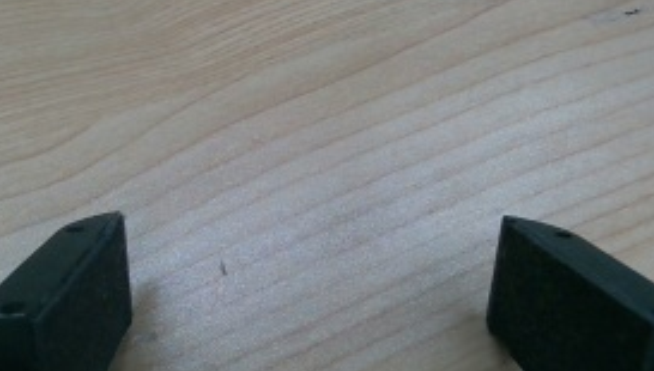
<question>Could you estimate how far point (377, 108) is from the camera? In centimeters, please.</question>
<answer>I'd estimate 14.0 cm.</answer>
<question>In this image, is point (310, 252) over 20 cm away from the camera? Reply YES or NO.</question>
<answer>NO</answer>
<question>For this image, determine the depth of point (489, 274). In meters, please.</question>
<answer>Looks like 0.121 m.</answer>
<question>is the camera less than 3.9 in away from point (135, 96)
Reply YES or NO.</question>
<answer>NO</answer>
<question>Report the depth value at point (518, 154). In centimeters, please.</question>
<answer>Depth: 13.9 cm.</answer>
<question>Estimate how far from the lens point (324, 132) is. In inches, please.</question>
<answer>5.3 in from the camera.</answer>
